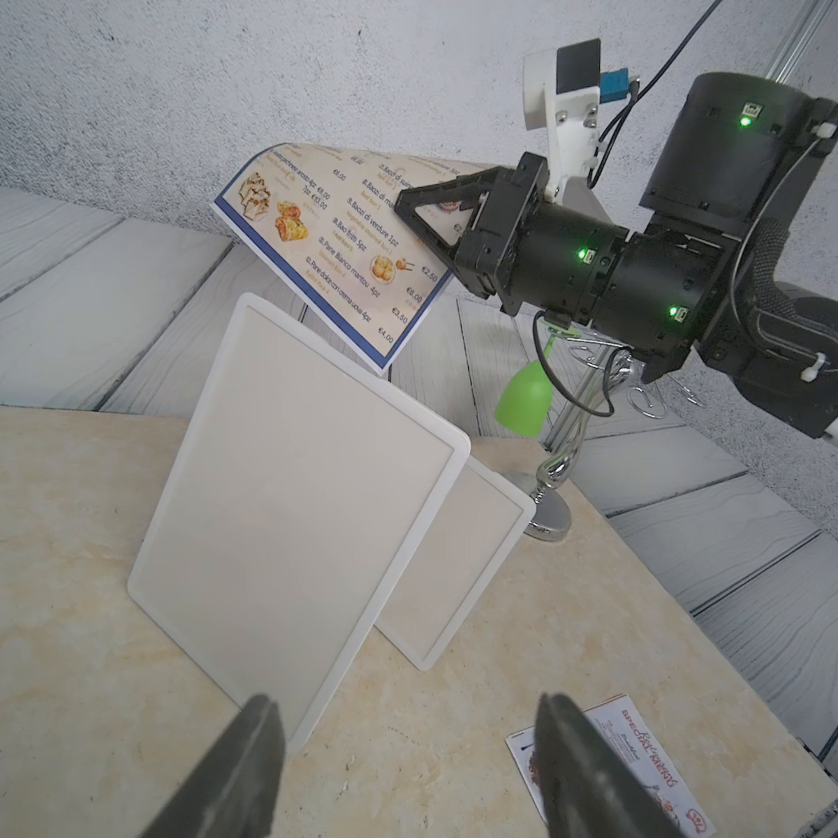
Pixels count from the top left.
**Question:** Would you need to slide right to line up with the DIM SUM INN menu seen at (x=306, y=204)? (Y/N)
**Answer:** N

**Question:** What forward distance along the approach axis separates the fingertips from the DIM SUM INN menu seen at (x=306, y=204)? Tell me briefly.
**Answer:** 31.6 centimeters from the fingertips.

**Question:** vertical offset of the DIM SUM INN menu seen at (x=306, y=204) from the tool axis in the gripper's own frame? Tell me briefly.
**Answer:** Around 8.0 centimeters up, I think.

